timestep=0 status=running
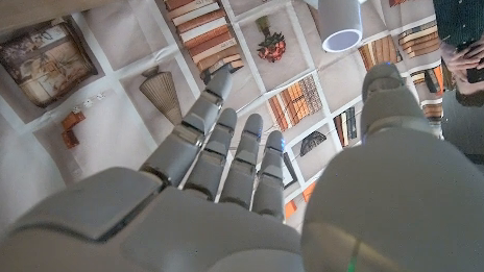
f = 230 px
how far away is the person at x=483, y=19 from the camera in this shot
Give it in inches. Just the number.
38.5
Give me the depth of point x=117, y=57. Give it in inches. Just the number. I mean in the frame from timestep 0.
20.4
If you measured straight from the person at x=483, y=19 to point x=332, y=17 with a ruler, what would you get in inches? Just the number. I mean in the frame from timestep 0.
51.1
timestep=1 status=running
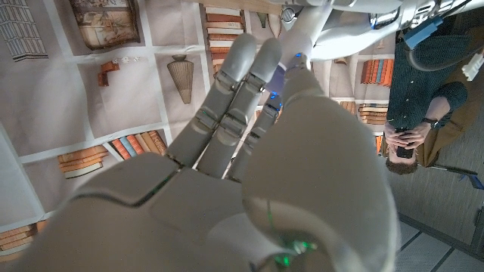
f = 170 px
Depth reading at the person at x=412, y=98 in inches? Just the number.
39.8
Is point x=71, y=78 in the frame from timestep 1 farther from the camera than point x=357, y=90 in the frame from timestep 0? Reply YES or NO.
NO
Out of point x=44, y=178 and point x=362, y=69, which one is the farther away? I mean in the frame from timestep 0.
point x=362, y=69
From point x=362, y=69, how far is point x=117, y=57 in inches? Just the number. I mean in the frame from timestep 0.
29.1
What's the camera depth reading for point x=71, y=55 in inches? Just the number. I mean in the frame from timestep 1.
16.5
